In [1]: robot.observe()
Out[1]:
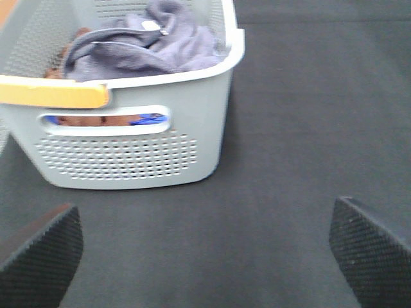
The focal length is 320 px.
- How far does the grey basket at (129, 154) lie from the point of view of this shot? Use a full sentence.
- The camera sees the grey basket at (129, 154) at a depth of 0.344 m.
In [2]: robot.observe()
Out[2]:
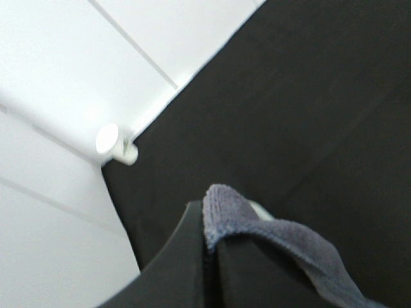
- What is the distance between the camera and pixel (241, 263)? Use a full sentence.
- The picture puts pixel (241, 263) at a depth of 0.076 m.
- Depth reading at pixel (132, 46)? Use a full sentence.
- The z-distance from the camera to pixel (132, 46) is 0.808 m.
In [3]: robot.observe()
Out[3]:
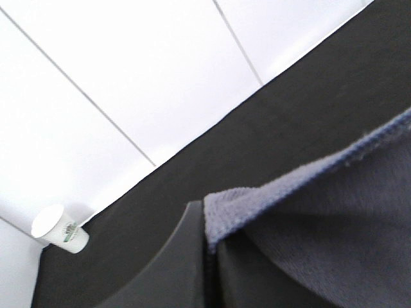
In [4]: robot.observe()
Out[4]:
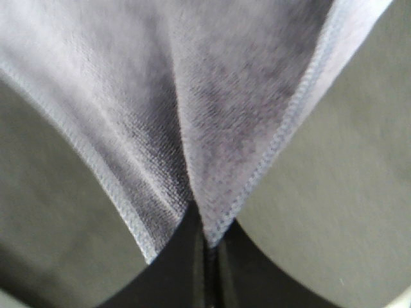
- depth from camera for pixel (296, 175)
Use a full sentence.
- In this image, the depth of pixel (296, 175) is roughly 0.229 m.
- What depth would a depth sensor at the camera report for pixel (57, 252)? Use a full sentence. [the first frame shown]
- The distance between the lens and pixel (57, 252) is 0.102 m.
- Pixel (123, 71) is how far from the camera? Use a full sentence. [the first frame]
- Looking through the camera, pixel (123, 71) is about 0.434 m away.
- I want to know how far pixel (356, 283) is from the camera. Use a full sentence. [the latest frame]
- The camera is separated from pixel (356, 283) by 0.267 m.
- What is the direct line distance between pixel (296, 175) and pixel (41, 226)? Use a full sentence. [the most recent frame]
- As the crow flies, pixel (296, 175) to pixel (41, 226) is 0.196 m.
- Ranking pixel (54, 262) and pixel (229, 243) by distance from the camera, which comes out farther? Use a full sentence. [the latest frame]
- Out of pixel (54, 262) and pixel (229, 243), the one further from the camera is pixel (54, 262).
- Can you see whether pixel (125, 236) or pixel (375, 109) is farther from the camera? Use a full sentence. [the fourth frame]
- Given pixel (125, 236) and pixel (375, 109), the farther one from the lens is pixel (125, 236).
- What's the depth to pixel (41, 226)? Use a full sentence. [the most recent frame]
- The z-distance from the camera to pixel (41, 226) is 0.246 m.
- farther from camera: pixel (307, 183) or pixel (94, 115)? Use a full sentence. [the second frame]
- Of pixel (307, 183) and pixel (94, 115), the one with the larger depth is pixel (94, 115).
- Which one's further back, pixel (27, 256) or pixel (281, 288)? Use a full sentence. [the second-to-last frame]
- Between pixel (281, 288) and pixel (27, 256), the one that lies farther from the camera is pixel (27, 256).
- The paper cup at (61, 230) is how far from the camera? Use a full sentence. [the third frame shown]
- The estimated depth of the paper cup at (61, 230) from the camera is 0.690 m.
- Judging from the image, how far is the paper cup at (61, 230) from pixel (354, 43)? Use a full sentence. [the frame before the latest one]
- From the paper cup at (61, 230) to pixel (354, 43) it is 0.775 m.
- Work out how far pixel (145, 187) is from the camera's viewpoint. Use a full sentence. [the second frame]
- Relative to the camera, pixel (145, 187) sits at a depth of 0.791 m.
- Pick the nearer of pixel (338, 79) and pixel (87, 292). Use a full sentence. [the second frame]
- Of pixel (338, 79) and pixel (87, 292), nearest the camera position is pixel (87, 292).
